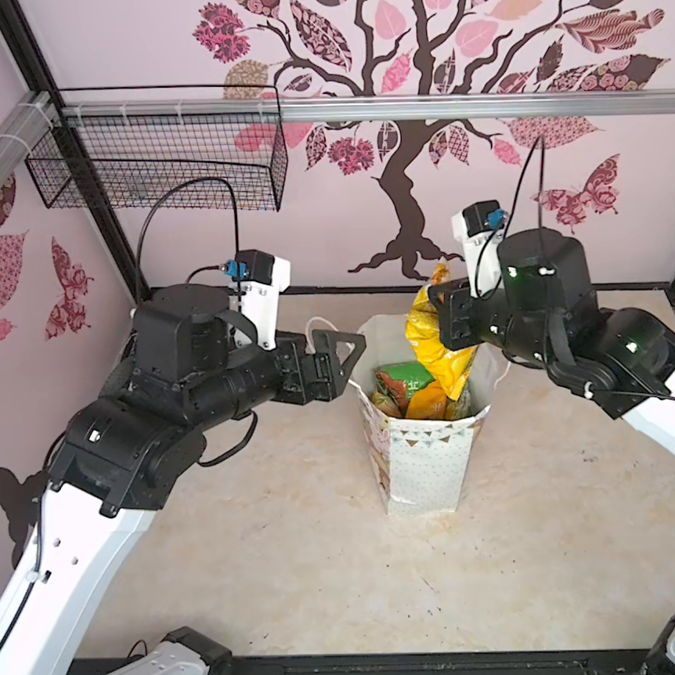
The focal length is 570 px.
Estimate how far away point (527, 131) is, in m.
1.014
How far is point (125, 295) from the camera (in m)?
1.238
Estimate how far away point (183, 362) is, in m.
0.432
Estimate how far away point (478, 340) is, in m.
0.603
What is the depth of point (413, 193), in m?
1.121
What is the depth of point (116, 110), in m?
0.923
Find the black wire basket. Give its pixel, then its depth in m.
(220, 151), 1.093 m
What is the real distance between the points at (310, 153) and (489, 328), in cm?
63.0
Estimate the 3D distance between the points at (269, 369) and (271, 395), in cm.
2.8
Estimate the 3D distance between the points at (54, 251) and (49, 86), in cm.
26.2
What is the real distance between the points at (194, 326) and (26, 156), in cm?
61.1
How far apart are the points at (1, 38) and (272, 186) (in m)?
0.439
